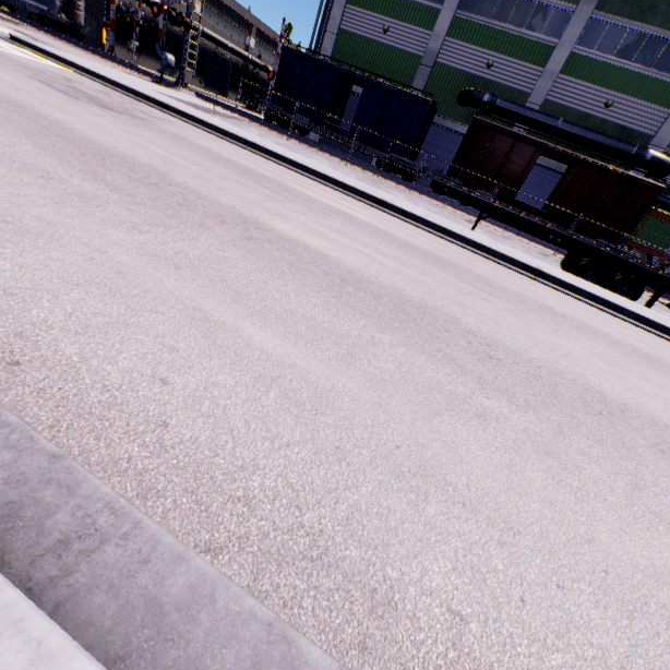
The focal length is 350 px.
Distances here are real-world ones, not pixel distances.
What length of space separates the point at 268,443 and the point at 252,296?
166 cm

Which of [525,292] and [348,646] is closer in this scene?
[348,646]

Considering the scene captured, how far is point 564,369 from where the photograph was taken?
4480mm

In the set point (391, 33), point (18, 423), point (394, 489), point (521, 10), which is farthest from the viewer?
point (391, 33)

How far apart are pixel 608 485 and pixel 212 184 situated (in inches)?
260

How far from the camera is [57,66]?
43.0ft

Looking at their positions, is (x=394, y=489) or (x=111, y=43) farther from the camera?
(x=111, y=43)

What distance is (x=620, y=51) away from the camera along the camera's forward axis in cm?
2173

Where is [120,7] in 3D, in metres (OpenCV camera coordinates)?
(-21.35, -32.66, 34.59)

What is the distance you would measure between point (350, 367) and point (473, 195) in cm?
1341

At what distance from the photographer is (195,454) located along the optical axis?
1636 millimetres

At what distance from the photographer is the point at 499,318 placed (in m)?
5.40

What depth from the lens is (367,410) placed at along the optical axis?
2.36 m

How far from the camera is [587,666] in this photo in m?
1.46

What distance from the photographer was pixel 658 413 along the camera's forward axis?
4.35 meters

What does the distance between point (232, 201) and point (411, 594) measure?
567 centimetres

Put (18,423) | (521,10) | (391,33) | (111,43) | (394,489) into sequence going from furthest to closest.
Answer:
(111,43) > (391,33) > (521,10) > (394,489) > (18,423)

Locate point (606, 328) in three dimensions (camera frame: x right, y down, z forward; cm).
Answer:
(589, -13, 764)

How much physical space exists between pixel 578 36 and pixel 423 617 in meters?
32.2

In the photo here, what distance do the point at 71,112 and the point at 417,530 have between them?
374 inches

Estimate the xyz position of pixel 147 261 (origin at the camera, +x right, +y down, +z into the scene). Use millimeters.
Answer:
(-1624, -639, 3016)

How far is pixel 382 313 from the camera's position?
12.8 ft

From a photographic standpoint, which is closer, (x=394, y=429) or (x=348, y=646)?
(x=348, y=646)
